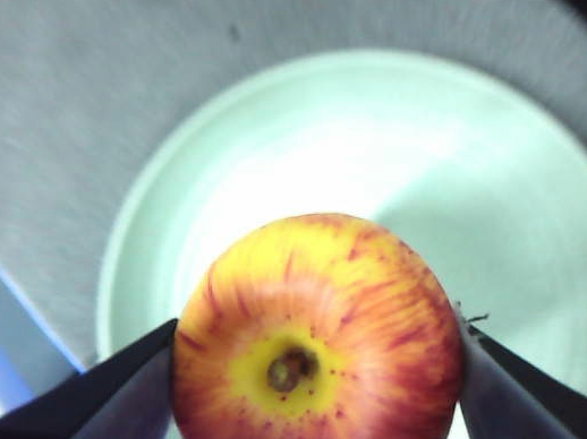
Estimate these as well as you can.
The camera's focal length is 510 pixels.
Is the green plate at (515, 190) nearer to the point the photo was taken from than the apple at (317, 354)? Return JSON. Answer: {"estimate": false}
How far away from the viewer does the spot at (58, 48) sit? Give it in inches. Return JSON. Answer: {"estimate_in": 9.8}
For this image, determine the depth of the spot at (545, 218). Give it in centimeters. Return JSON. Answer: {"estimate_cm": 18.9}
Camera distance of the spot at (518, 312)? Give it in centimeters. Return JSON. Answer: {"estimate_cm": 19.5}
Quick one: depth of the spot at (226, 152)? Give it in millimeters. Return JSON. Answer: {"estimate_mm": 214}
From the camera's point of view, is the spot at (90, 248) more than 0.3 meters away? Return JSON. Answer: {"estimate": false}
